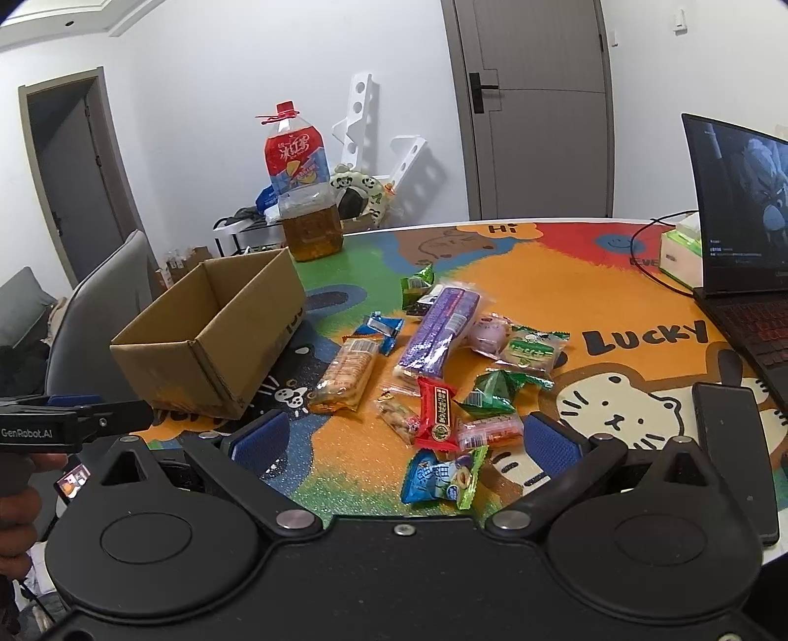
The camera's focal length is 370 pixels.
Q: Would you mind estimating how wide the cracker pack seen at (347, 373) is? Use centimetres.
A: Something like 4.1 cm.
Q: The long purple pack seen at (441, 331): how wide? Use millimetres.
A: Maybe 41 mm.
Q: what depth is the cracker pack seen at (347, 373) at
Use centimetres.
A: Somewhere near 33.5 cm.
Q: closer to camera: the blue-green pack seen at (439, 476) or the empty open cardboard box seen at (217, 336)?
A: The blue-green pack is the nearer one.
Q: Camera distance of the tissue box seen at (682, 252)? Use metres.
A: Somewhere near 0.388 m.
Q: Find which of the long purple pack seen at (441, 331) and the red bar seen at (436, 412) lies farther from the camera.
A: Probably the long purple pack.
